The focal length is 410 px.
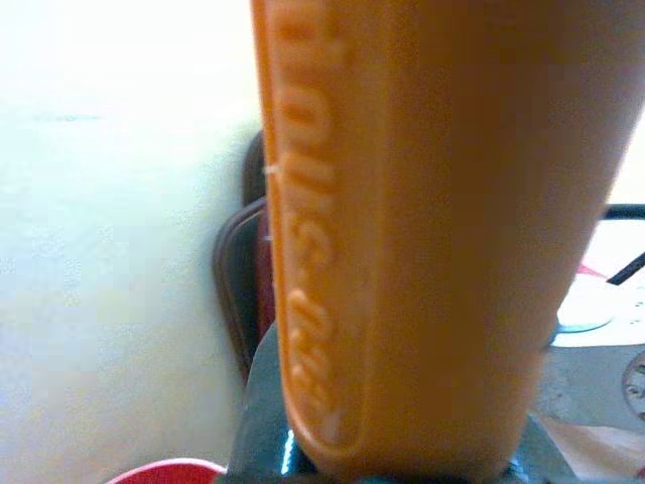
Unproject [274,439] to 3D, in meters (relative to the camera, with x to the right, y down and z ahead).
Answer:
(-0.009, 0.033, 0.067)

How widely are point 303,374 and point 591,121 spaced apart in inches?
1.99

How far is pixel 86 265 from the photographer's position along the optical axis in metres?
0.54

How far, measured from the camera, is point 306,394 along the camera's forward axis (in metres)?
0.07

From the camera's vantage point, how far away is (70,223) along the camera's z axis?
520mm

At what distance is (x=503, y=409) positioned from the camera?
5.8 centimetres

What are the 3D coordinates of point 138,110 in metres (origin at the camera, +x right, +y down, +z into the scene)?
(-0.259, -0.179, 0.563)

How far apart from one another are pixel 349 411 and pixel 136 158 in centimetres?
59.4

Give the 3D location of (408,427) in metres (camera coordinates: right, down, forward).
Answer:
(0.012, 0.026, 0.058)

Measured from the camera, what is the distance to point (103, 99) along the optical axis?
20.72 inches

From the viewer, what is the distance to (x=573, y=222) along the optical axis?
0.155ft

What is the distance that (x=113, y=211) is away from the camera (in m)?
0.56

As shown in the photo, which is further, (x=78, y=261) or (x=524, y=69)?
(x=78, y=261)

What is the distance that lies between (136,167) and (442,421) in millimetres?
602

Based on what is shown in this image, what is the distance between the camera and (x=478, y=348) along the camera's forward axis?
0.05 meters

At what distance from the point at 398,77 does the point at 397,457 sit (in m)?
0.05

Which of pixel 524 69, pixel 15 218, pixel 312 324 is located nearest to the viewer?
pixel 524 69

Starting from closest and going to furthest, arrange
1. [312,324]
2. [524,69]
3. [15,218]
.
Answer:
1. [524,69]
2. [312,324]
3. [15,218]

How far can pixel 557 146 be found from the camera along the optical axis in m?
0.04

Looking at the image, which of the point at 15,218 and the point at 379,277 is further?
the point at 15,218

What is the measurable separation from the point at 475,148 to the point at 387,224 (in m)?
0.01

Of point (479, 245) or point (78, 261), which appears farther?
point (78, 261)

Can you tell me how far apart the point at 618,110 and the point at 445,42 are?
0.02m
